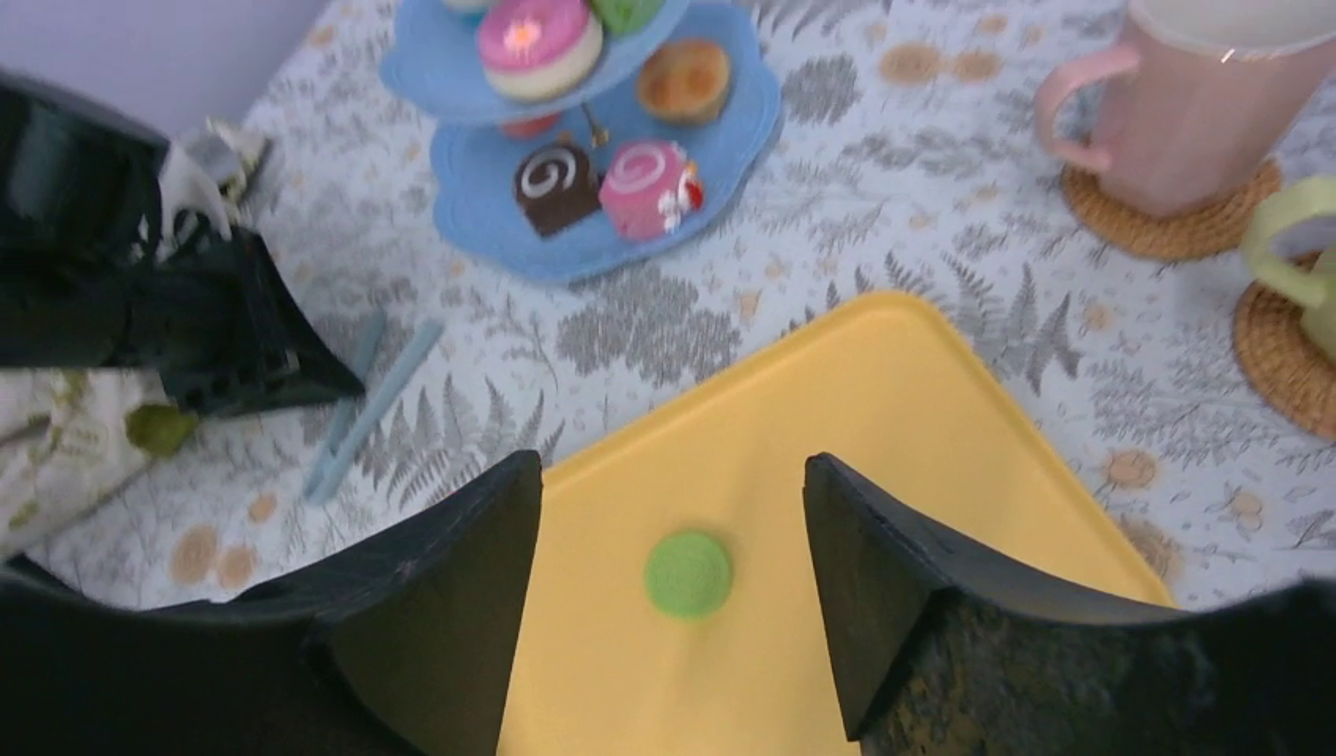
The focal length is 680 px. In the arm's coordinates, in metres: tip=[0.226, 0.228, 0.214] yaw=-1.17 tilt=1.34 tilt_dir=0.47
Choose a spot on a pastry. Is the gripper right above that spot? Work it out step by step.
Pastry: pixel (651, 192)
Spot straight below the gripper: (800, 606)
Gap right in the image ~ -0.063 m
Gap up in the image ~ 0.232 m
Image right, in the arm's axes = (cos(yaw), sin(yaw)) = (cos(-1.17), sin(-1.17)) = (0.390, -0.921)
Image up, in the arm's axes = (-sin(yaw), cos(yaw)) = (0.921, 0.390)
Move = gap right * image right + gap up * image up = -0.063 * (0.390, -0.921) + 0.232 * (0.921, 0.390) = (0.189, 0.149) m
New position = tip + move = (0.226, 0.228) + (0.189, 0.149) = (0.415, 0.377) m
Distance to move = sqrt(0.189**2 + 0.149**2) = 0.241 m
Lined up (within 0.02 m)? 0.241 >= 0.02, so no
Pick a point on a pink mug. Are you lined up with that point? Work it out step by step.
Pink mug: pixel (1212, 70)
Spot straight below the gripper: (800, 606)
Gap right in the image ~ 0.187 m
Gap up in the image ~ 0.172 m
Image right, in the arm's axes = (cos(yaw), sin(yaw)) = (cos(-1.17), sin(-1.17)) = (0.390, -0.921)
Image up, in the arm's axes = (-sin(yaw), cos(yaw)) = (0.921, 0.390)
Move = gap right * image right + gap up * image up = 0.187 * (0.390, -0.921) + 0.172 * (0.921, 0.390) = (0.231, -0.105) m
New position = tip + move = (0.226, 0.228) + (0.231, -0.105) = (0.457, 0.123) m
Distance to move = sqrt(0.231**2 + (-0.105)**2) = 0.254 m
Lined up (within 0.02 m)? 0.254 >= 0.02, so no
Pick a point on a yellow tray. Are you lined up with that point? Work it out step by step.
Yellow tray: pixel (637, 684)
Spot straight below the gripper: (800, 606)
Gap right in the image ~ -0.082 m
Gap up in the image ~ -0.035 m
Image right, in the arm's axes = (cos(yaw), sin(yaw)) = (cos(-1.17), sin(-1.17)) = (0.390, -0.921)
Image up, in the arm's axes = (-sin(yaw), cos(yaw)) = (0.921, 0.390)
Move = gap right * image right + gap up * image up = -0.082 * (0.390, -0.921) + (-0.035) * (0.921, 0.390) = (-0.064, 0.062) m
New position = tip + move = (0.226, 0.228) + (-0.064, 0.062) = (0.162, 0.290) m
Distance to move = sqrt((-0.064)**2 + 0.062**2) = 0.089 m
Lined up (within 0.02 m)? 0.089 >= 0.02, so no
